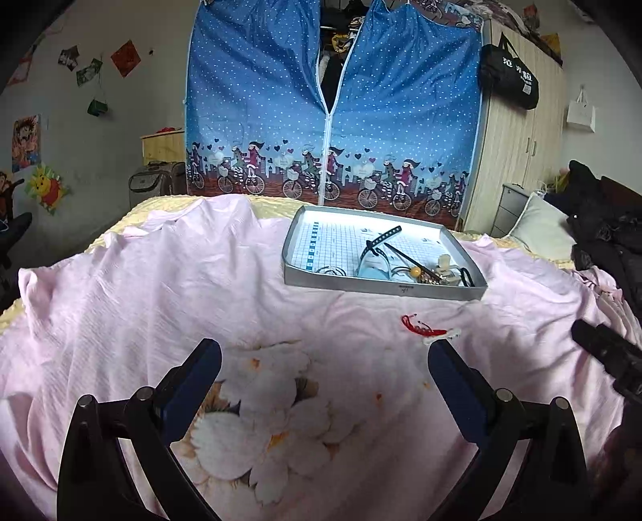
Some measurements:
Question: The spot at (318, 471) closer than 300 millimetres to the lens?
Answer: Yes

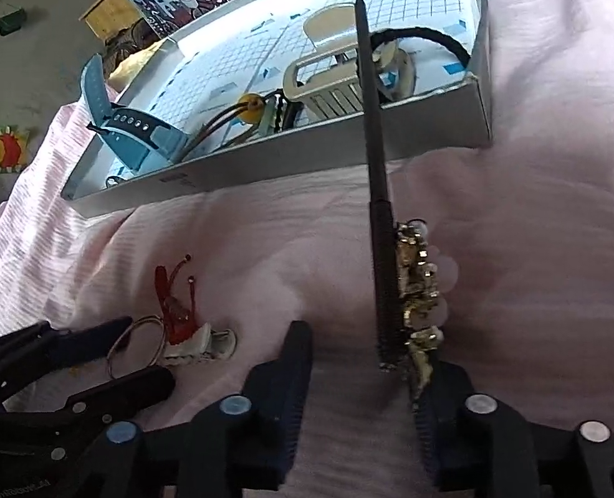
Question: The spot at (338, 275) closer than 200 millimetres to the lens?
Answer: Yes

